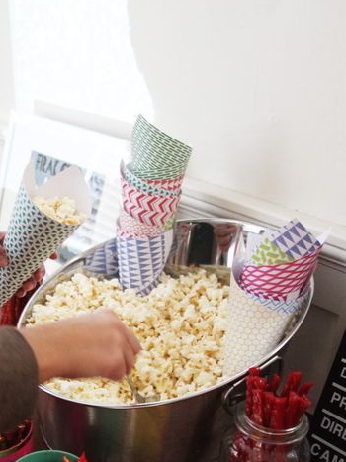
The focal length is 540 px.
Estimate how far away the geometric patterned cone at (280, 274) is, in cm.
76.6
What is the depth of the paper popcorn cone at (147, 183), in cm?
95.2
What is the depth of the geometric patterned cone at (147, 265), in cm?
101.5
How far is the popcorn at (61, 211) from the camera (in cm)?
93.4
